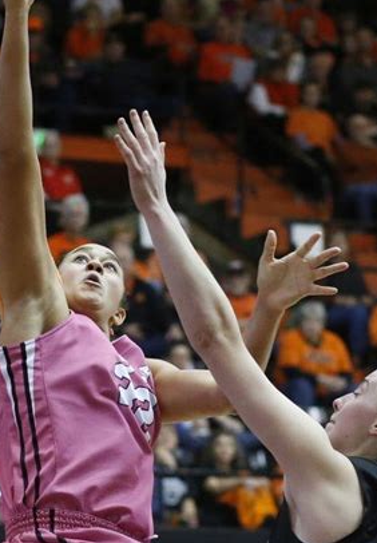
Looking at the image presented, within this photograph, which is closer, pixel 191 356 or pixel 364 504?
pixel 364 504

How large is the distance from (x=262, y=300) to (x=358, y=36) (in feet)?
34.3

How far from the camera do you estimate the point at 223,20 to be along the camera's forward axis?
43.9 feet

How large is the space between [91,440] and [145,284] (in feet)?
21.6

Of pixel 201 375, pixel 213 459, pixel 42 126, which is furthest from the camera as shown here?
pixel 42 126

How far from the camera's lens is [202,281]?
3567 mm

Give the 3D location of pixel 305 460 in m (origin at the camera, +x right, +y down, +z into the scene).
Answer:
(0.23, 0.38, 3.44)

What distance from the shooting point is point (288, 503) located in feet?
11.9

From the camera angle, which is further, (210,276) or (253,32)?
(253,32)

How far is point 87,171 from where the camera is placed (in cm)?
1233

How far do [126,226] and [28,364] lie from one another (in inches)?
289

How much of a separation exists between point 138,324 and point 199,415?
19.6ft

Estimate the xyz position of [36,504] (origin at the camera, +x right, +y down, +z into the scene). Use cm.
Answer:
(-34, 52, 384)

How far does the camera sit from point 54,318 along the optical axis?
400cm

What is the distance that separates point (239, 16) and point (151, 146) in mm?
10159

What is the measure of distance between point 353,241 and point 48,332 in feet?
29.3

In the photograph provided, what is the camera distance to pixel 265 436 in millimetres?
3440

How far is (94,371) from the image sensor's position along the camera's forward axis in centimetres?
396

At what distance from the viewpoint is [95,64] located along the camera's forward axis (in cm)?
1266

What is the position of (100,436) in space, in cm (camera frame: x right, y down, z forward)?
(-20, 37, 391)

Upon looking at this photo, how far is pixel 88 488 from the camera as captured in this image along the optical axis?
3827mm

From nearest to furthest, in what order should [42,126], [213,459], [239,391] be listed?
[239,391], [213,459], [42,126]

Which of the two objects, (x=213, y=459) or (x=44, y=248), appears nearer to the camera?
(x=44, y=248)
